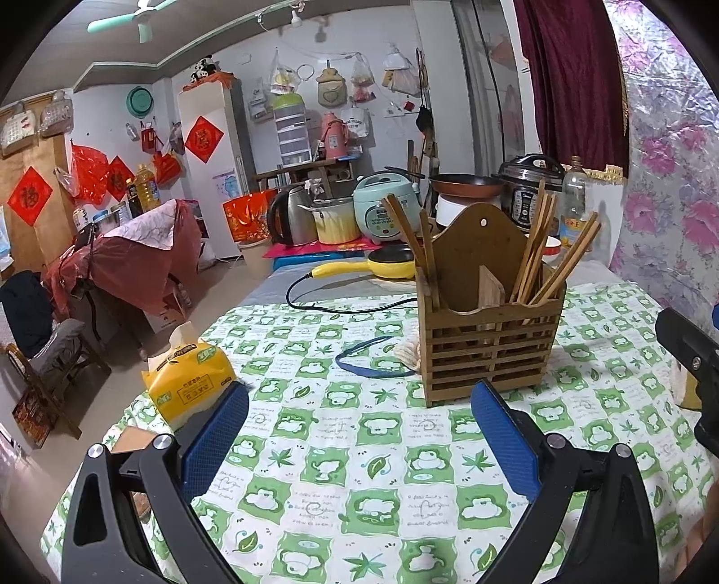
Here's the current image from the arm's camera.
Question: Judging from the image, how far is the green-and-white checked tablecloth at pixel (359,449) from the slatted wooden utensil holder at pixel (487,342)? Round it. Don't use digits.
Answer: Sixteen centimetres

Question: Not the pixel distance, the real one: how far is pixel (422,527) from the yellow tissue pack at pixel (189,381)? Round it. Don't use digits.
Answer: Twenty-nine centimetres

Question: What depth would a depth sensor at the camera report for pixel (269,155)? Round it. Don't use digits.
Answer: Two hundred thirteen centimetres

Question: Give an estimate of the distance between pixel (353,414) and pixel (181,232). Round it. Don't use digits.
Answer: One hundred seventy-nine centimetres

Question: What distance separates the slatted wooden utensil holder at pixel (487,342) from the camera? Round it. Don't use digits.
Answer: Twenty-four centimetres

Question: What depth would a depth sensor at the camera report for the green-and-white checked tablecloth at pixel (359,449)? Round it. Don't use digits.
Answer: Twenty-four centimetres

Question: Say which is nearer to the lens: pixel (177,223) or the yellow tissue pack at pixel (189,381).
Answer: The yellow tissue pack at pixel (189,381)

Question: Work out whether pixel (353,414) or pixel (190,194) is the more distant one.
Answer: Pixel (190,194)

